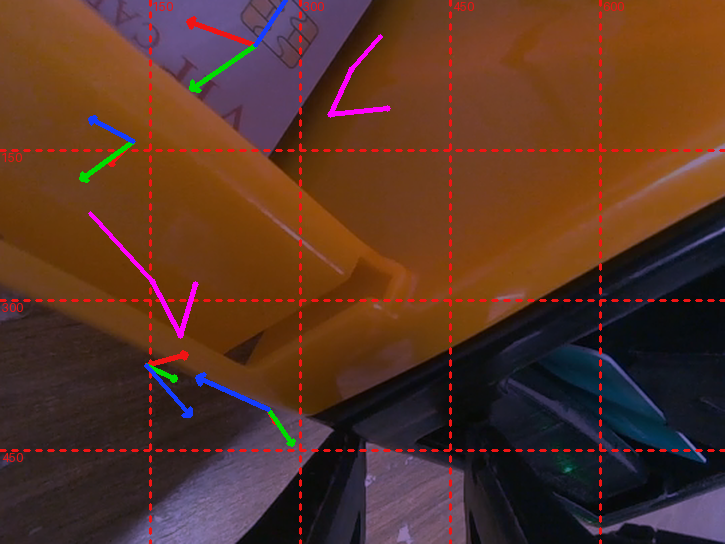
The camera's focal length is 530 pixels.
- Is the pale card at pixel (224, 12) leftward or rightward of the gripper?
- left
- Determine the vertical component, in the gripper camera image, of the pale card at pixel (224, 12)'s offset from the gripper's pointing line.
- 0.073 m up
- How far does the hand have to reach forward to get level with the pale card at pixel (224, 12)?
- around 0.012 m
